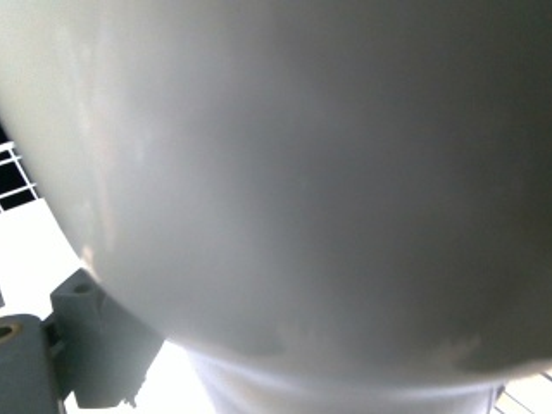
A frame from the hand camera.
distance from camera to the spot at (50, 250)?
approx. 11.1 inches

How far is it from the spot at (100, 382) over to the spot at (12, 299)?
approx. 8.4 inches

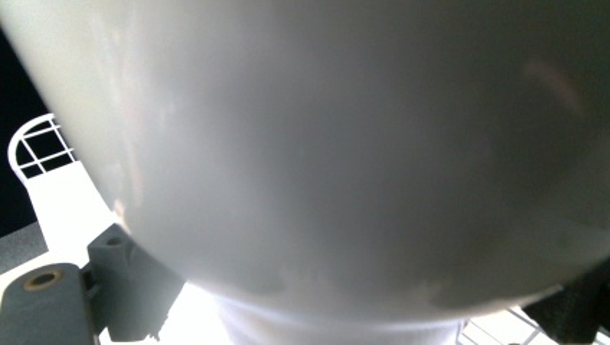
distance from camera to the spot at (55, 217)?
approx. 10.0 inches

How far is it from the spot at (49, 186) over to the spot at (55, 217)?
approx. 2.0 inches

